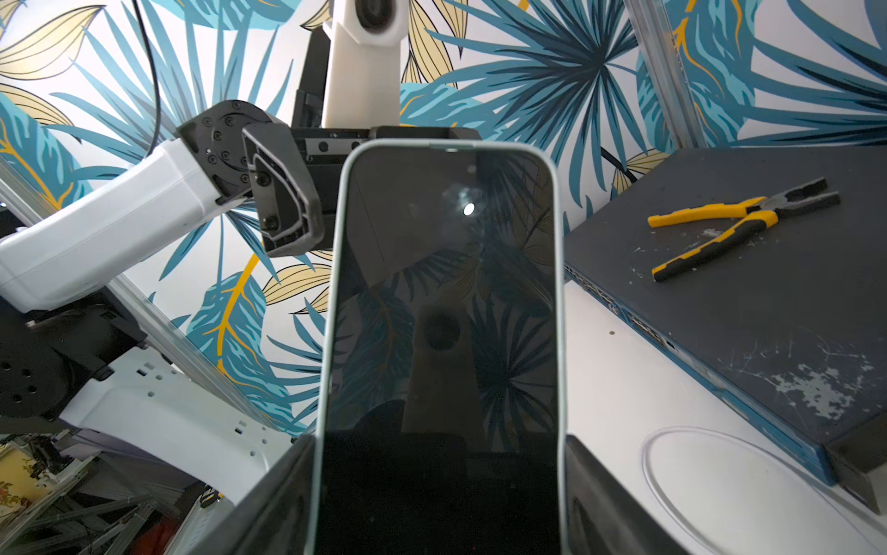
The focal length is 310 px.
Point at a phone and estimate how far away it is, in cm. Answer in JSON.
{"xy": [441, 421], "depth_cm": 9.4}
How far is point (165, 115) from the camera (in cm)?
50.3
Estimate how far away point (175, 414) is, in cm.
29.4
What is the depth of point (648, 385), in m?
0.341
